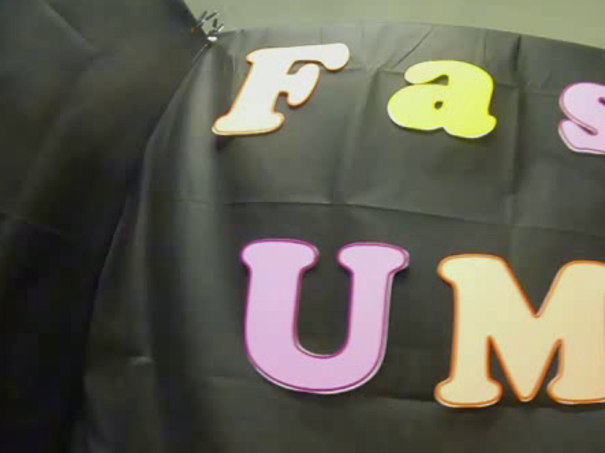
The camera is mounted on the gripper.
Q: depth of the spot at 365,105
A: approx. 86.9 cm
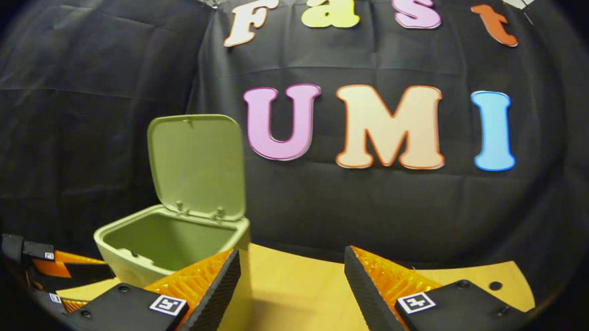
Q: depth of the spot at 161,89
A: approx. 76.3 cm
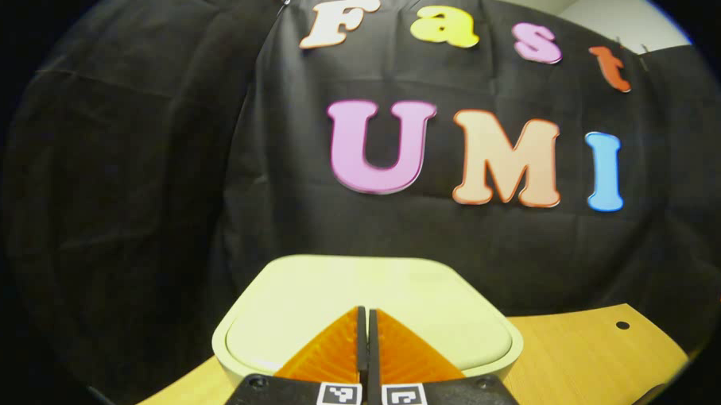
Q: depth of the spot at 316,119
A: approx. 70.4 cm
